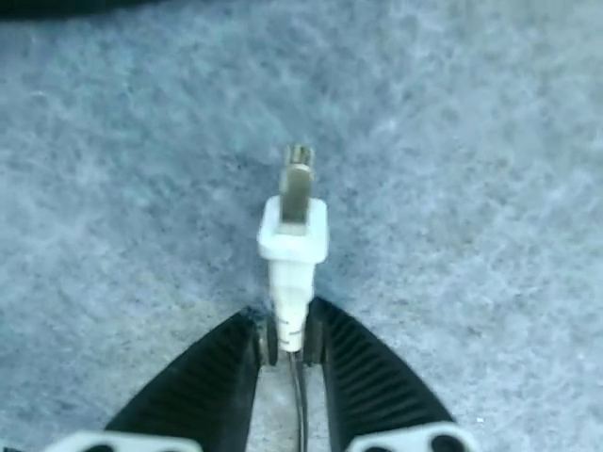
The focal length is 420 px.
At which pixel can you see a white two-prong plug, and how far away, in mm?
(294,236), 86 mm

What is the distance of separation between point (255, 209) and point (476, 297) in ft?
0.202

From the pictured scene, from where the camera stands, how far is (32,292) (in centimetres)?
12.1

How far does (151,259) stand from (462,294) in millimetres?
83

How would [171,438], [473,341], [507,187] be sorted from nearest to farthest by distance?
[171,438] → [507,187] → [473,341]

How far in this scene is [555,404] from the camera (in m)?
0.127

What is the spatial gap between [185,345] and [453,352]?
78mm

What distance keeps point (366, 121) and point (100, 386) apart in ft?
0.388

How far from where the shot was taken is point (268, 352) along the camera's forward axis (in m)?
0.112

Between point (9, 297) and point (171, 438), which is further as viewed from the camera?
point (9, 297)

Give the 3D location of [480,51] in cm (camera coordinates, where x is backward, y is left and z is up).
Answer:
(-8.4, -3.3, 3.5)

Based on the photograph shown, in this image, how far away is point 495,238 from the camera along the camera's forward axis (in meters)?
0.103

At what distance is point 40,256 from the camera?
11.5 cm

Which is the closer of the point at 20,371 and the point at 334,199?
the point at 334,199

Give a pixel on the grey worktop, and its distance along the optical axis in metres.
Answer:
(490,141), 0.092 metres

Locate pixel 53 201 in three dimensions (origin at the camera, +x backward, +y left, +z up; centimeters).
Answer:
(-10.7, 6.5, 0.6)

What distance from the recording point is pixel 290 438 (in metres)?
0.143

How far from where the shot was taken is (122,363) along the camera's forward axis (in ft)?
0.434

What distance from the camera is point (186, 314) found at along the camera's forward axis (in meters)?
0.122
